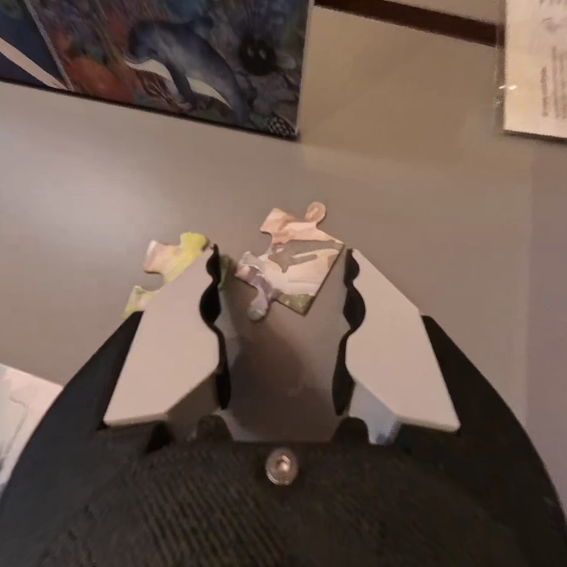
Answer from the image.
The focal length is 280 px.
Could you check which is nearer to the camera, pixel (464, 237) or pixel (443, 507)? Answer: Pixel (443, 507)
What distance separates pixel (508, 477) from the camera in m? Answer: 0.053m
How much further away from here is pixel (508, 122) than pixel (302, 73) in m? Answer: 0.028m
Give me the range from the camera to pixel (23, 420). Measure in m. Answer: 0.139m
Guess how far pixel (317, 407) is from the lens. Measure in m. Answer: 0.138m
